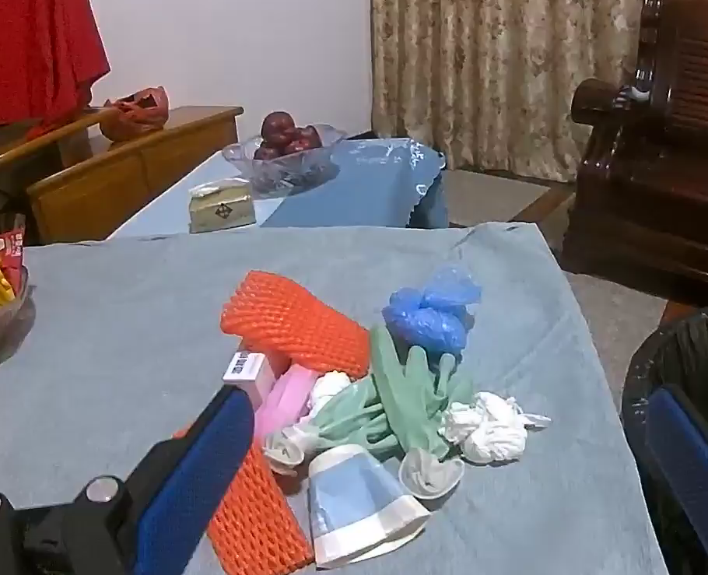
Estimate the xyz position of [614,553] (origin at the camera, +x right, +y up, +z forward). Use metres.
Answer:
(0.162, -0.183, 0.249)

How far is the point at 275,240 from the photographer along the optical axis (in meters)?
0.743

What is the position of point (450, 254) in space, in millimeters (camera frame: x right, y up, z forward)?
(129, 45, 634)

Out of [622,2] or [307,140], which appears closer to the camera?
[307,140]

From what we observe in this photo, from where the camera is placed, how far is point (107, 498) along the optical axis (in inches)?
2.90

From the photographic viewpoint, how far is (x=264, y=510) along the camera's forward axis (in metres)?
0.313

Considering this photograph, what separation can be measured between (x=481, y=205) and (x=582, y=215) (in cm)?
69.4

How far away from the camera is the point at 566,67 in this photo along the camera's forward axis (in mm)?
1900

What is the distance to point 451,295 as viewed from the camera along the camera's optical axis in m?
0.472

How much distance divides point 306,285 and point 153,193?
1.076 meters

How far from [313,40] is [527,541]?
8.037 ft

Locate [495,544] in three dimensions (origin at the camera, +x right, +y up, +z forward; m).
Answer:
(0.088, -0.179, 0.287)

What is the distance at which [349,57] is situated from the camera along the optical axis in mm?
2469

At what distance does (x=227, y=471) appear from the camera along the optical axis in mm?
105

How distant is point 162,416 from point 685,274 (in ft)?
4.504

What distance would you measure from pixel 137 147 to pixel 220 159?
366mm

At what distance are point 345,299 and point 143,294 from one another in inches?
12.19

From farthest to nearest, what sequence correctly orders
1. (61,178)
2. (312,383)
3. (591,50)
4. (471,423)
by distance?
(591,50) > (61,178) > (312,383) > (471,423)

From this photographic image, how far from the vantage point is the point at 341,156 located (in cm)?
112.9

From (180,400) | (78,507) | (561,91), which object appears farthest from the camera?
(561,91)

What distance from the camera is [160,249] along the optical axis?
77.4 cm

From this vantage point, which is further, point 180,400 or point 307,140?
point 307,140

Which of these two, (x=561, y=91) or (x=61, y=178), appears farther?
(x=561, y=91)
